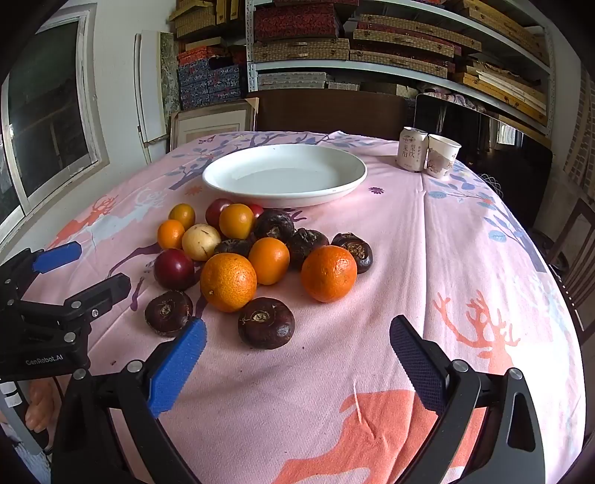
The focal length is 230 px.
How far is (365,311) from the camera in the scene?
0.179 meters

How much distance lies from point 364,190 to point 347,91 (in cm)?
97.5

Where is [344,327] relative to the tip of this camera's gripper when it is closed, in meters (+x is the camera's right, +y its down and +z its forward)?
(0.034, 0.020, 0.040)

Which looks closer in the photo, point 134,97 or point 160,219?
point 160,219

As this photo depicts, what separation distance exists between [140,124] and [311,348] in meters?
1.604

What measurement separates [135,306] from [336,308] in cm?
19.1

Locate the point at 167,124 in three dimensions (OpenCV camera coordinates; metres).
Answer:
(-0.920, -0.906, 1.229)

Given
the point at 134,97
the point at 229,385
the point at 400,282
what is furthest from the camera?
the point at 134,97

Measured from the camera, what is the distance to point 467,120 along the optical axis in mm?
759

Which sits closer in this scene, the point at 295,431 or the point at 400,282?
the point at 295,431

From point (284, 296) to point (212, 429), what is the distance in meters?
0.122

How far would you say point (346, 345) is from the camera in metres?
0.155

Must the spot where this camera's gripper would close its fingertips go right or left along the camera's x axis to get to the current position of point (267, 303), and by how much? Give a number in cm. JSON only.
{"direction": "left", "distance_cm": 2.4}

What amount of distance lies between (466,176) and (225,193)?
0.512 metres

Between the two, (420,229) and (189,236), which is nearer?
(189,236)

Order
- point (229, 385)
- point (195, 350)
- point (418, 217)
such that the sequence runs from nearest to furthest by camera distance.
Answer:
point (195, 350) → point (229, 385) → point (418, 217)

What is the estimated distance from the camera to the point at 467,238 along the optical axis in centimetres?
24.1

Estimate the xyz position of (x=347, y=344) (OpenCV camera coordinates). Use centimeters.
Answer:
(3.6, 6.6, 15.6)

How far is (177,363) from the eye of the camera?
76mm

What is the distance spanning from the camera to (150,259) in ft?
0.756

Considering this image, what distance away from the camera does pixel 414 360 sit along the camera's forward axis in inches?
3.15

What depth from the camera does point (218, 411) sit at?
115 mm

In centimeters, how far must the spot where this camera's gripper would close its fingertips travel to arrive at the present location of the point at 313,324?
4.8

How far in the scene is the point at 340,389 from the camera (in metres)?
0.129

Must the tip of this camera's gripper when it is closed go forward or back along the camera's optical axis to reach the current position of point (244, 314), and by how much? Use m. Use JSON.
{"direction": "forward", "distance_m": 0.031}

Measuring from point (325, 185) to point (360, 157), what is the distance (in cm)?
19.0

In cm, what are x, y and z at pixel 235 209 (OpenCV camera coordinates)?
(-6.3, -4.5, 22.1)
